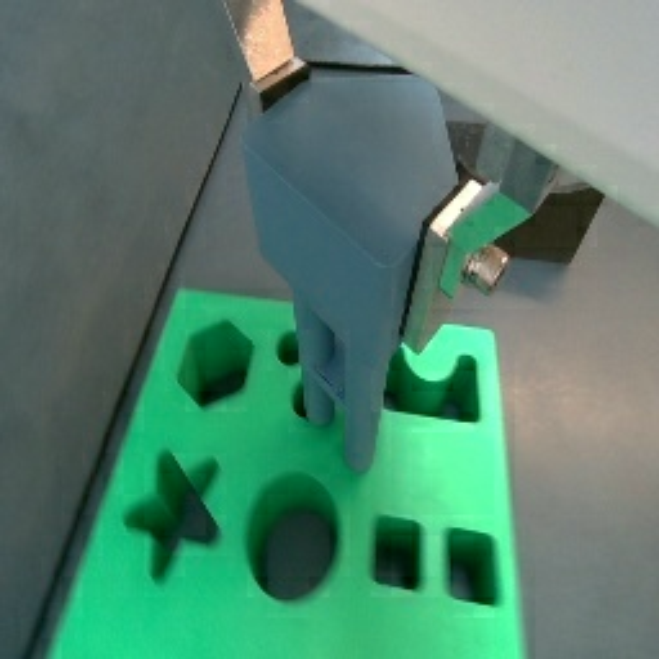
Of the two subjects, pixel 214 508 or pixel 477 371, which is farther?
pixel 477 371

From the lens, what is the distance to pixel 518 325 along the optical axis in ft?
1.121

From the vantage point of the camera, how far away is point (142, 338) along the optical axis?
34.5cm

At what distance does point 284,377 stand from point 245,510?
0.069 metres

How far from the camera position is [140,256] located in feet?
1.156

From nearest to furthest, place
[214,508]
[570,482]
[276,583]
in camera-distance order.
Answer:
[214,508], [276,583], [570,482]

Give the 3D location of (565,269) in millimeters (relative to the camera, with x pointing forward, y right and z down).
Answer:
(368, 224, -44)

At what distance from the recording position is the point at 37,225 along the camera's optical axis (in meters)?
0.288

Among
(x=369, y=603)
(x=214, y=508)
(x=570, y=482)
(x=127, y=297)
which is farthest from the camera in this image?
(x=127, y=297)

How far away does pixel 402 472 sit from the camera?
0.777 ft

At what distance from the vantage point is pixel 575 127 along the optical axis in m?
0.061

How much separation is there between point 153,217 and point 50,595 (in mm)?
237

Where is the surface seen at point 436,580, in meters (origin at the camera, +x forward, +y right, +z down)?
(0.210, 0.060, 0.098)

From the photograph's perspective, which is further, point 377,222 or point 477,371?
point 477,371

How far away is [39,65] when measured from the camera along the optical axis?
30.7cm

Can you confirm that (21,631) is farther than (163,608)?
Yes

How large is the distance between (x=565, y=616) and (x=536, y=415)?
4.07 inches

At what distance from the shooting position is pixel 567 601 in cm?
24.8

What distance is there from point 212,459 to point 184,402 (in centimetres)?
3.7

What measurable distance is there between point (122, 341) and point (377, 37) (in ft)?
1.009

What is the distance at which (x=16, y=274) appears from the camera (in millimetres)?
273

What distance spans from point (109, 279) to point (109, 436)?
95mm

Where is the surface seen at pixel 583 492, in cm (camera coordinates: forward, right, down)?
(27.7, 18.2, 8.4)
